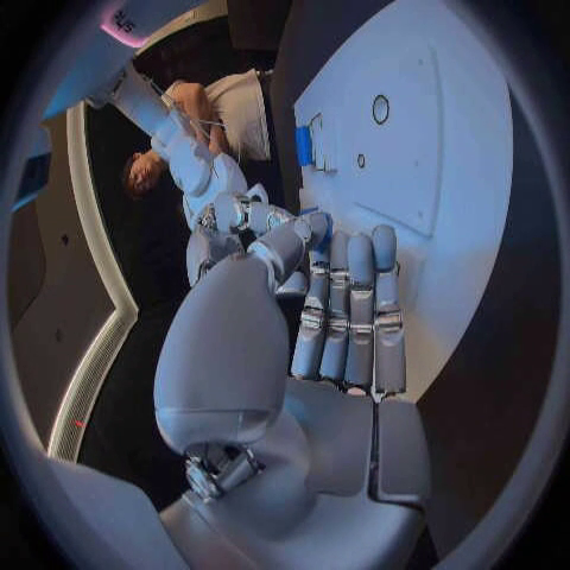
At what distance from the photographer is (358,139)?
0.433ft

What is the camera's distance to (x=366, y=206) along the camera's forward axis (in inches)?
6.05

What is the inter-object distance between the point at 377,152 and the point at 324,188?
0.138m

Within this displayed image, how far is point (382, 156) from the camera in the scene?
0.109m

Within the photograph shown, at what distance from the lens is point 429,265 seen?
0.099m

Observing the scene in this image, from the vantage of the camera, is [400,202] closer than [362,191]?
Yes

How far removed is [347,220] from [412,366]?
168 mm

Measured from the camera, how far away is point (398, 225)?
12.3 cm

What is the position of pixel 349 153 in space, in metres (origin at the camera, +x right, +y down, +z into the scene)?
(0.074, -0.122, 0.155)

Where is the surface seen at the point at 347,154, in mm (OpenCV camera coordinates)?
(73, -124, 161)

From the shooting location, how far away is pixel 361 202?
0.525ft

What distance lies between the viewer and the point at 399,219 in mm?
113

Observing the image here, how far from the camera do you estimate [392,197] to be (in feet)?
0.377

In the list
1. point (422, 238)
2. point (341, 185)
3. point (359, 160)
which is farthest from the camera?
point (341, 185)

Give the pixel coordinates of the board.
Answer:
(475, 178)

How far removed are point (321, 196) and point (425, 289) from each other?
215 millimetres

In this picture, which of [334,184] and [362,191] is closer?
[362,191]

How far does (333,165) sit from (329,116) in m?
0.054
